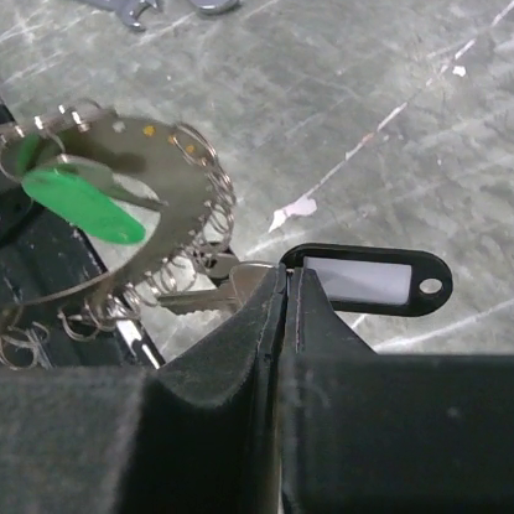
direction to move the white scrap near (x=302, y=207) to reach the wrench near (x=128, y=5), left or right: left
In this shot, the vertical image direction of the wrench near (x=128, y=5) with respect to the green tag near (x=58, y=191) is up.
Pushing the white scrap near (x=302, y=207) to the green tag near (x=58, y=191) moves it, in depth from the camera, closer
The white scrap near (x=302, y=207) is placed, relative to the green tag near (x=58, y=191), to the right in this shot.
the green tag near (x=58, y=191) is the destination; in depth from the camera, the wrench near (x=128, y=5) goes closer
